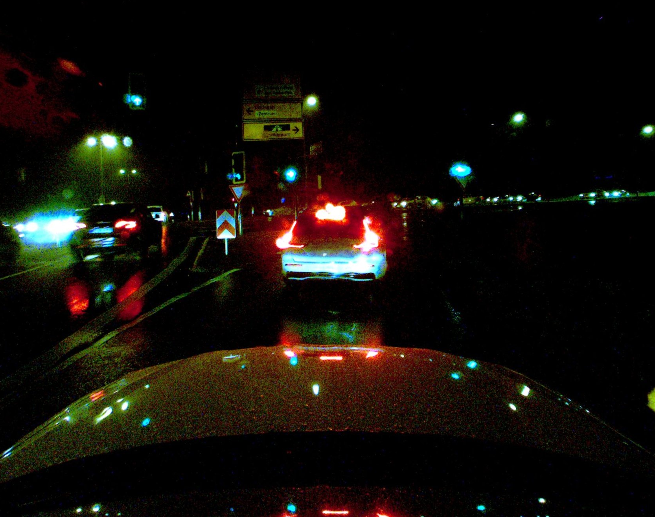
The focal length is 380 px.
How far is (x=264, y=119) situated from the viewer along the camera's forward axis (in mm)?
14791

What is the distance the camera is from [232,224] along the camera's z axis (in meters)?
10.1

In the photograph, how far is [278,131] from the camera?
1495 cm

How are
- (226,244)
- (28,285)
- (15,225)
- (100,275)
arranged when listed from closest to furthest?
(28,285) → (100,275) → (15,225) → (226,244)

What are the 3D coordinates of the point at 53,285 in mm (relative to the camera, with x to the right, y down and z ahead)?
(-5295, 504, 7345)

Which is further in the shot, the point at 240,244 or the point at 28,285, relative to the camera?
the point at 240,244

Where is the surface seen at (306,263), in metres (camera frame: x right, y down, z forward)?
(-0.34, 0.06, 6.17)

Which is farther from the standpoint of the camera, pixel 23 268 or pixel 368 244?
pixel 23 268

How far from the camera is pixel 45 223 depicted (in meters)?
9.82

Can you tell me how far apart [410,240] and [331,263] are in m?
8.05

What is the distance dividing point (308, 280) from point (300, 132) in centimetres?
1048

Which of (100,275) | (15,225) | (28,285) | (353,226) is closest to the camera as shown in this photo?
(353,226)

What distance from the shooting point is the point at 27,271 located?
8.96m

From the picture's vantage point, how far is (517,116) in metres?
39.9

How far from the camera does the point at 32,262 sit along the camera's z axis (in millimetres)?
10303

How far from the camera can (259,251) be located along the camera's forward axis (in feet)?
35.0

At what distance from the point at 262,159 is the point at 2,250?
51.7 metres

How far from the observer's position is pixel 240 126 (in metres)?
14.6

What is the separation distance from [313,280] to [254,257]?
4384 millimetres

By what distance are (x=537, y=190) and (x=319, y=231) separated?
86.5m

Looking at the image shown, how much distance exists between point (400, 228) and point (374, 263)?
12493mm

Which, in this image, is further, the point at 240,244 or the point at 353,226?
the point at 240,244

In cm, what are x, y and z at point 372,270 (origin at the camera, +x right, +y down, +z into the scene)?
(71, 17, 613)
